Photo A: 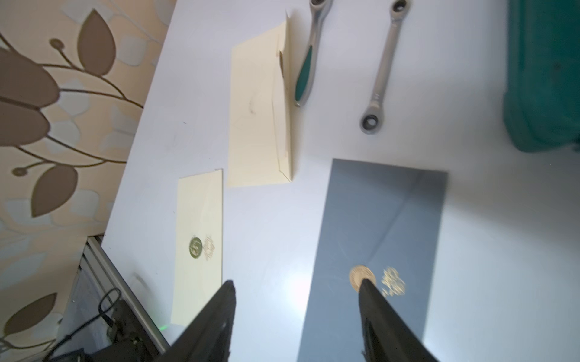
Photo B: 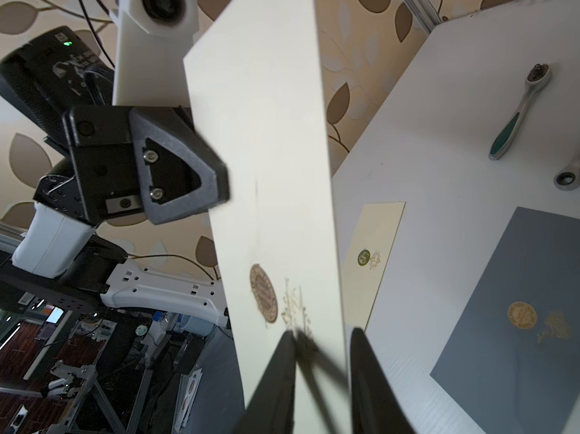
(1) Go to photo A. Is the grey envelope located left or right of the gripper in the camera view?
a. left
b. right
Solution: b.
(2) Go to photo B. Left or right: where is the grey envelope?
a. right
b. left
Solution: a.
